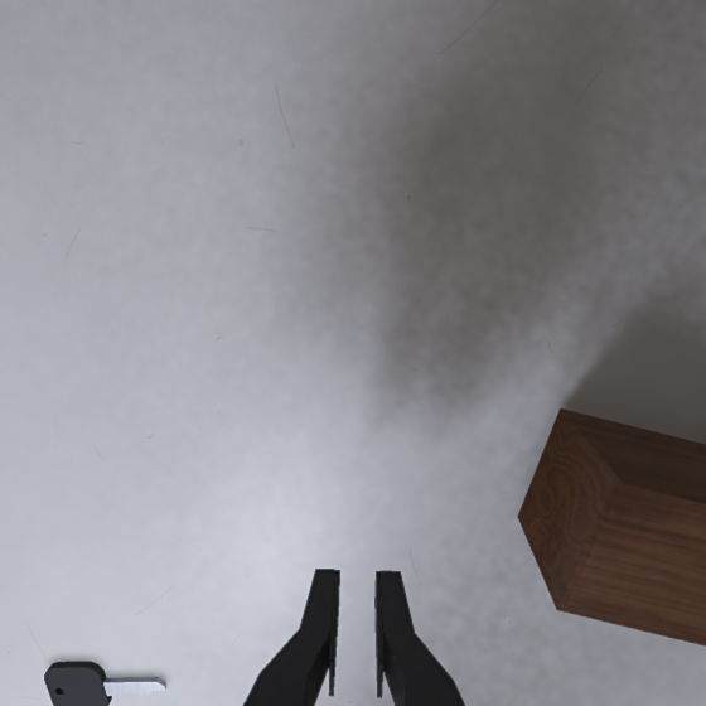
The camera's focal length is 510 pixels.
Relative to the hand, does the block fall on the left or right?
A: left
B: right
Answer: B
Should the gripper go up or down in the onboard camera view so it's aimed squarely at the block?
A: up
B: down
Answer: A
How much further along its pointing direction must the tool tip go to reach the level of the key?
A: 4.8 centimetres
B: 11.4 centimetres
C: 7.4 centimetres
Answer: A
Do we move right or left to line up with the key?
A: left
B: right
Answer: A
